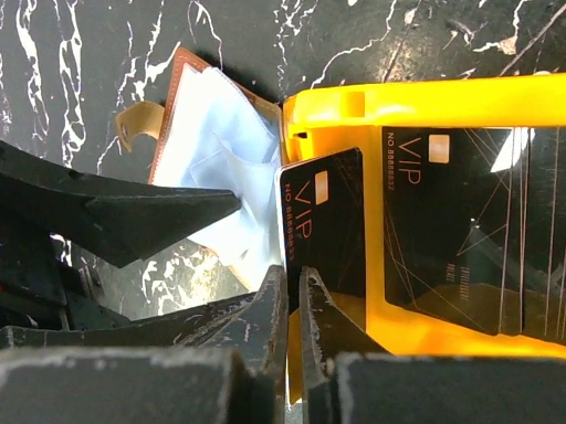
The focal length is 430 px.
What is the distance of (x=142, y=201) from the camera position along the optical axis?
0.205 metres

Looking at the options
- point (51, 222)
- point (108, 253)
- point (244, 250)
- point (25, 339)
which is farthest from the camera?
point (244, 250)

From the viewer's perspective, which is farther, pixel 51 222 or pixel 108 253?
pixel 108 253

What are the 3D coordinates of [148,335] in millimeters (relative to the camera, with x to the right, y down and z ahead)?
(-49, 45, 160)

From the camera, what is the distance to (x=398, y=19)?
17.3cm

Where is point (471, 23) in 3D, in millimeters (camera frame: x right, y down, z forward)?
(70, -70, 159)

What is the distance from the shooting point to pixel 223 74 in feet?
0.710

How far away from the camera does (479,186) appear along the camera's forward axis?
6.43 inches

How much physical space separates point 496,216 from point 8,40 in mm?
372

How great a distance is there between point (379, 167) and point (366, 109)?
0.076 meters

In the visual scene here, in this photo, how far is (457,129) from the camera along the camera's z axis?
0.530 ft

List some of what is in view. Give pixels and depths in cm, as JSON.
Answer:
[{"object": "bin", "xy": [473, 97], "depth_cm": 9.2}, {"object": "card holder", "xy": [220, 151], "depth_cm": 22.6}]

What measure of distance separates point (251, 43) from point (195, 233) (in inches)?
4.09

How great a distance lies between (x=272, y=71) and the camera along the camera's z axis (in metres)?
0.214

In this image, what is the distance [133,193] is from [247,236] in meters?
0.066

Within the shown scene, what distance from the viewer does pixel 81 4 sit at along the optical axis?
0.283m

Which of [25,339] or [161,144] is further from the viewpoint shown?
[161,144]

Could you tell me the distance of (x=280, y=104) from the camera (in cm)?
21.7
